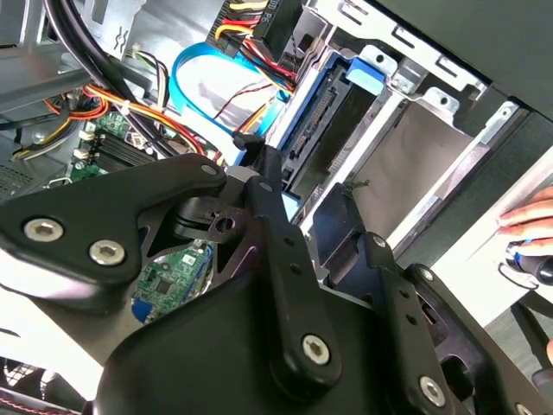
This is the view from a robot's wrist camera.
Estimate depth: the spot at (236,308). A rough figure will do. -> 7 centimeters.
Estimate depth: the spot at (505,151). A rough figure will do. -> 15 centimeters.
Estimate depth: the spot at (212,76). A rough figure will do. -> 30 centimeters.
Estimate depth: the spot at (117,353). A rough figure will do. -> 6 centimeters.
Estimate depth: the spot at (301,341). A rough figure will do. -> 6 centimeters.
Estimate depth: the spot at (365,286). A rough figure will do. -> 10 centimeters.
